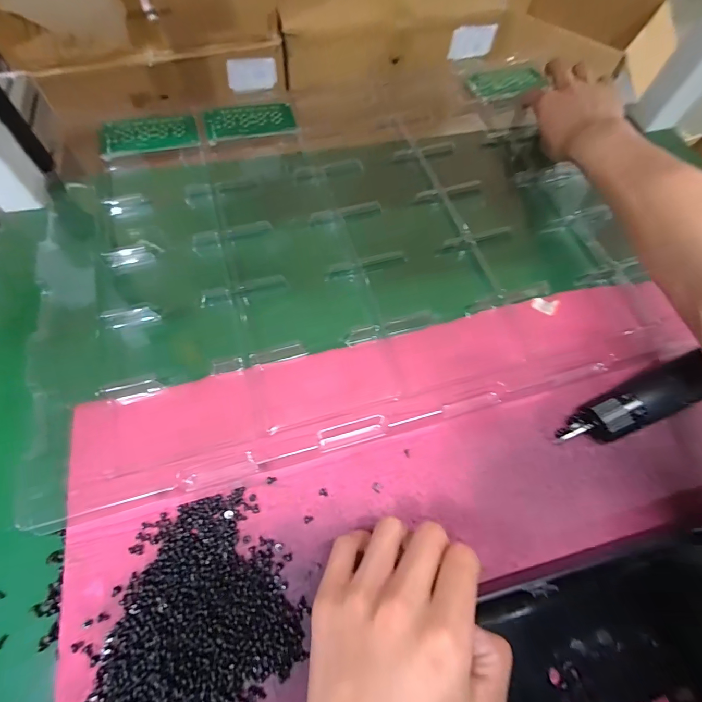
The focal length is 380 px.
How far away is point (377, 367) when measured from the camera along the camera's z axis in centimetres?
32.3

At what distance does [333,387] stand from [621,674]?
26.4 centimetres

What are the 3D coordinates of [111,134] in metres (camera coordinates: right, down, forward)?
(-0.271, -0.244, 0.412)

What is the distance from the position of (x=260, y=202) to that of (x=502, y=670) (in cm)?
41.7

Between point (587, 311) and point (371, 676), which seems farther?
point (587, 311)

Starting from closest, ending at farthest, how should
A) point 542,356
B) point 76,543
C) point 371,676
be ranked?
1. point 371,676
2. point 76,543
3. point 542,356

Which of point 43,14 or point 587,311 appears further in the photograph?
point 43,14

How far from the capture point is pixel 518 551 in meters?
0.272

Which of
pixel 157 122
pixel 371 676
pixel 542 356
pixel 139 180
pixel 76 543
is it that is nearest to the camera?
pixel 371 676

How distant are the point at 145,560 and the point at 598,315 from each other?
1.374 feet

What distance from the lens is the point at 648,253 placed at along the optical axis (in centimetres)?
29.4

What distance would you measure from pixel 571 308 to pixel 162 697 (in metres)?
0.419

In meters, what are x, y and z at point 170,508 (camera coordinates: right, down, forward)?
(-0.129, 0.113, 0.267)

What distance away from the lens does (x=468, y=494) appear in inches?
11.28

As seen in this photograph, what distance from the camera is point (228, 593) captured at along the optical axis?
243 mm

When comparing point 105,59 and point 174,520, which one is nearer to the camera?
point 174,520

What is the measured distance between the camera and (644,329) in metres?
0.353

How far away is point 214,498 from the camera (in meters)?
0.271

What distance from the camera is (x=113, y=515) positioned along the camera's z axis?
0.261 meters

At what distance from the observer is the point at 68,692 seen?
221mm

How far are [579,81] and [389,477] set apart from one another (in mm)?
466

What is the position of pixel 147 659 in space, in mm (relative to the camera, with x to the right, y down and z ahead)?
(-121, 182, 222)

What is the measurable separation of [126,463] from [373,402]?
0.194 meters
